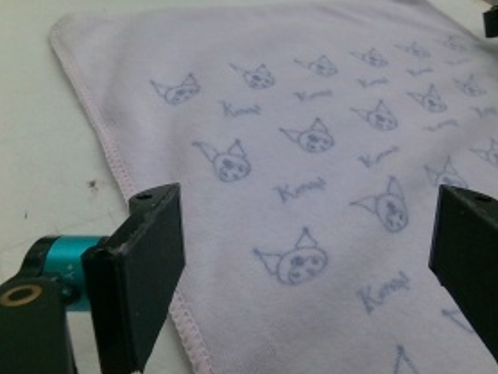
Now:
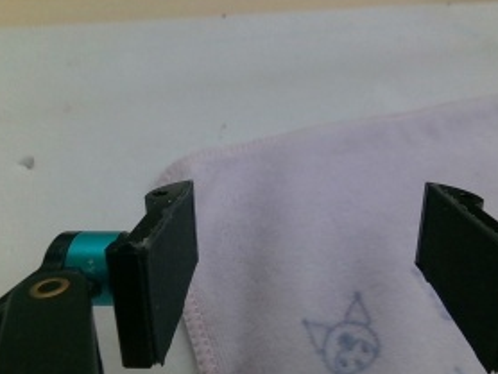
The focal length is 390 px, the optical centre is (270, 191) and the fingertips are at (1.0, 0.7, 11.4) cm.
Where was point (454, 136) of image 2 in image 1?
[278, 17]
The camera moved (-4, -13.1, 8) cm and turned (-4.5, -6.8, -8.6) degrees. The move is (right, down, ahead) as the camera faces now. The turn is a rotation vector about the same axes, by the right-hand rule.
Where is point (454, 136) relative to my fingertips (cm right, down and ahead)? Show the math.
Same point in image 1: (278, 17)
Lens distortion: small
Corrected for the turn = (278, 17) rotated by (4.5, 6.8, 8.6) degrees = (356, -17)
Parallax in y = -17 - 136 = -153 px
Pixels from centre = -17 - 191 = -208 px
Depth = (focal length * move down - pixels from centre * move ahead) / parallax = (390 * (-13.1) - (-208) * 8) / (-153) = (-5109 - (-1664)) / (-153) = -3445 / (-153) = 22.5 cm
Right of the camera = (x - centre x) * depth / focal length = (454 - 270) * 22.5 / 390 = 10.6 cm
Down from the camera = (y - centre y) * depth / focal length = (136 - 191) * 22.5 / 390 = -3.2 cm
Offset = (right, down, depth) - fingertips = (10.6, -3.2, 22.5) - (1.0, 0.7, 11.4) = (9.6, -3.9, 11.1) cm
Between the fingers? no
